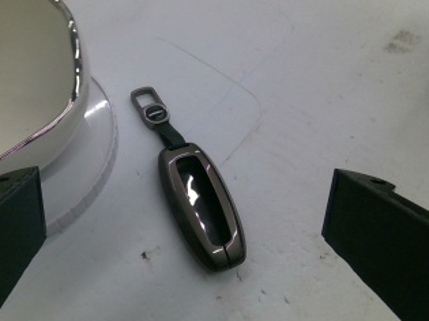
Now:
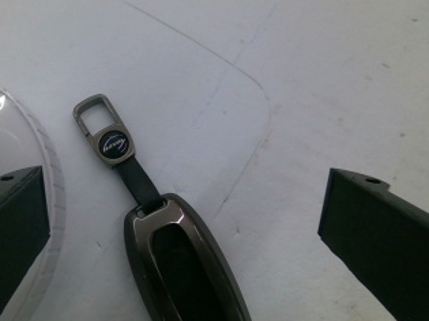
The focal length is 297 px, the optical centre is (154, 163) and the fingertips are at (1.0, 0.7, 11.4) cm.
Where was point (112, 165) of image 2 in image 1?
[153, 124]
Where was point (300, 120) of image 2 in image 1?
[281, 119]
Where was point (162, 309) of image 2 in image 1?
[184, 206]
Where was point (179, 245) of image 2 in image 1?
[196, 170]
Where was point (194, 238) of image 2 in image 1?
[206, 166]
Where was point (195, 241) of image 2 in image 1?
[207, 168]
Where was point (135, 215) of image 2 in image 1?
[166, 150]
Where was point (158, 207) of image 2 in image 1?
[183, 146]
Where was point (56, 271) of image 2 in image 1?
[106, 184]
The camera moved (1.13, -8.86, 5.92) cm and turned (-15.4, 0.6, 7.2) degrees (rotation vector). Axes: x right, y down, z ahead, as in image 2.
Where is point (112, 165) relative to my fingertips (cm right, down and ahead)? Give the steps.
Match in image 1: (153, 124)
Lens distortion: small
Without the rotation = (153, 124) rotated by (15.4, -0.6, -7.2) degrees = (139, 39)
Parallax in y = 39 - 165 = -126 px
Pixels from centre = 39 - 163 = -124 px
Depth = (focal length * move down - pixels from centre * move ahead) / parallax = (297 * (-8.86) - (-124) * 5.92) / (-126) = (-2631.42 - (-734.08)) / (-126) = -1897.34 / (-126) = 15.1 cm
Right of the camera = (x - centre x) * depth / focal length = (112 - 154) * 15.1 / 297 = -2.1 cm
Down from the camera = (y - centre y) * depth / focal length = (165 - 163) * 15.1 / 297 = 0.1 cm
From the fingertips = (right, down, depth) - fingertips = (-2.1, 0.1, 15.1) - (1.0, 0.7, 11.4) = (-3.1, -0.6, 3.7) cm
Would the fingertips close on that exact spot? no
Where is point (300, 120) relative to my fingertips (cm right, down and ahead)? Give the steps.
Match in image 1: (281, 119)
Lens distortion: small
Without the rotation = (281, 119) rotated by (15.4, -0.6, -7.2) degrees = (276, 15)
Parallax in y = 15 - 120 = -105 px
Pixels from centre = 15 - 163 = -148 px
Depth = (focal length * move down - pixels from centre * move ahead) / parallax = (297 * (-8.86) - (-148) * 5.92) / (-105) = (-2631.42 - (-876.16)) / (-105) = -1755.26 / (-105) = 16.7 cm
Right of the camera = (x - centre x) * depth / focal length = (300 - 154) * 16.7 / 297 = 8.2 cm
Down from the camera = (y - centre y) * depth / focal length = (120 - 163) * 16.7 / 297 = -2.4 cm
From the fingertips = (right, down, depth) - fingertips = (8.2, -2.4, 16.7) - (1.0, 0.7, 11.4) = (7.2, -3.1, 5.3) cm
Would the fingertips close on that exact spot? no
